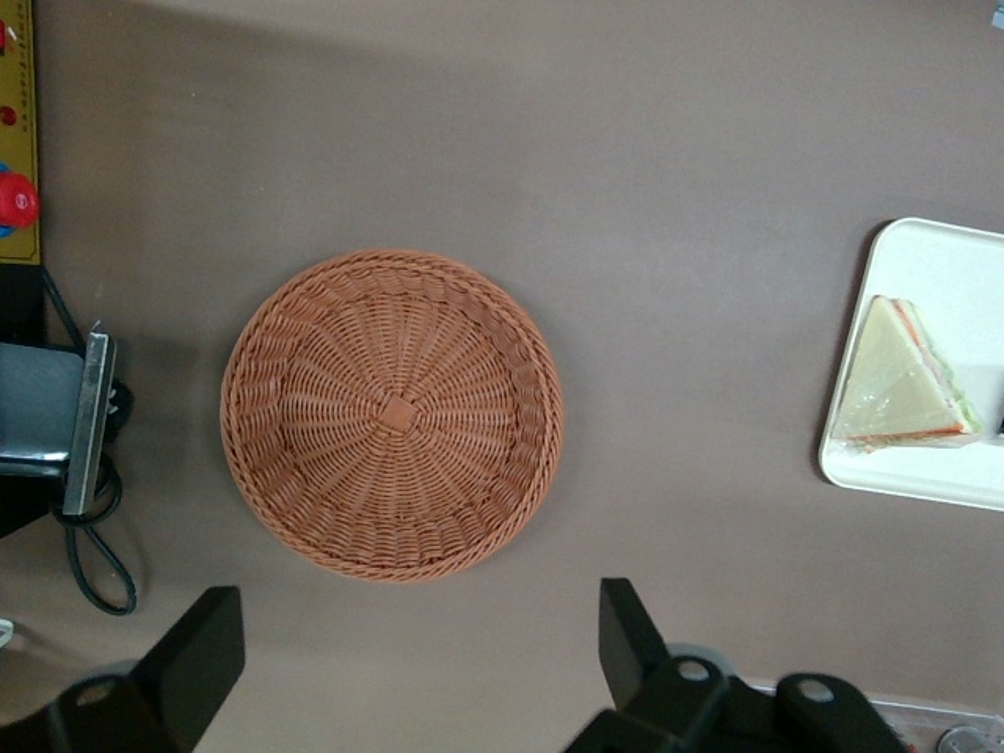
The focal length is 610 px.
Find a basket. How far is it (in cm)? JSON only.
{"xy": [394, 414], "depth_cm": 56.5}
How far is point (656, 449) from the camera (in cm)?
59.7
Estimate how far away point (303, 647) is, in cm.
61.4
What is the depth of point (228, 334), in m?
0.558
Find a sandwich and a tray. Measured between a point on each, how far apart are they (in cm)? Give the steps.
Sandwich: pixel (909, 378), depth ≈ 53.3 cm
Tray: pixel (918, 476), depth ≈ 61.3 cm
Gap in the image plane ≈ 11.7 cm
Depth gap = 61.3 − 53.3 = 8.0 cm
Total distance = √(gap in the image plane² + depth gap²) = √(11.7² + 8.0²) = 14.2 cm
